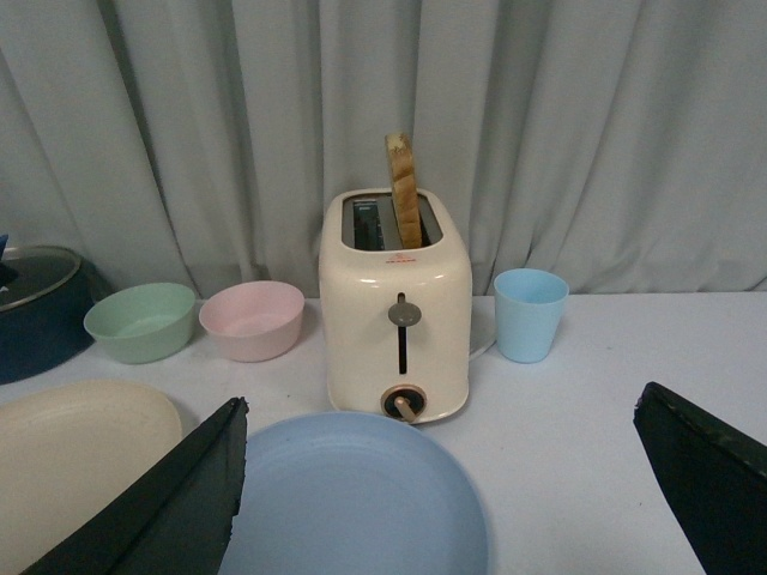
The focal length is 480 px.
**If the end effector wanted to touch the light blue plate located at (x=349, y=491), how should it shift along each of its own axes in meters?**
Approximately 0.036 m left, 0.251 m down and 0.169 m forward.

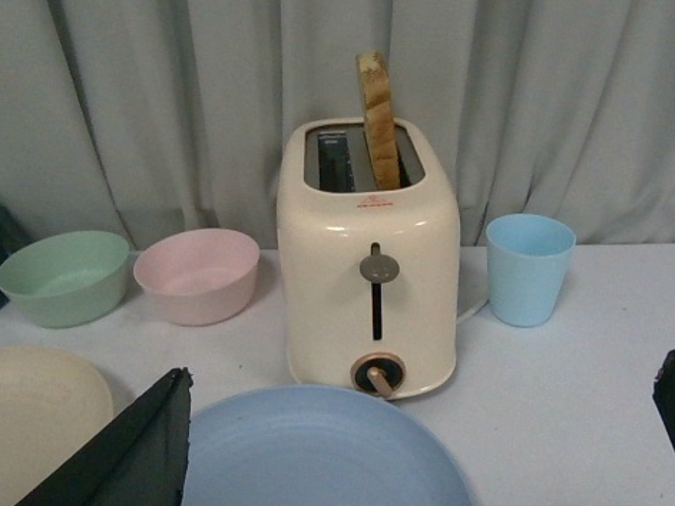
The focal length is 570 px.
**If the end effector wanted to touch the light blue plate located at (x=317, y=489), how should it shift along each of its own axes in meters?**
Approximately 0.033 m left, 0.252 m down and 0.162 m forward.

